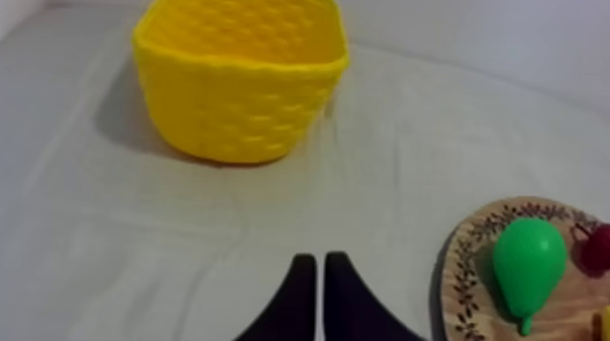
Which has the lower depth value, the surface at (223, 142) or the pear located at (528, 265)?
The pear located at (528, 265).
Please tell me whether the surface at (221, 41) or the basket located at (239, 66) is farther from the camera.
The surface at (221, 41).
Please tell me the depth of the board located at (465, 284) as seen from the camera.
35.2 cm.
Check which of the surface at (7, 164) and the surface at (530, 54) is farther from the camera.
The surface at (530, 54).
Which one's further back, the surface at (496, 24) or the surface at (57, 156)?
The surface at (496, 24).
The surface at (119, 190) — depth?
37.7 cm.
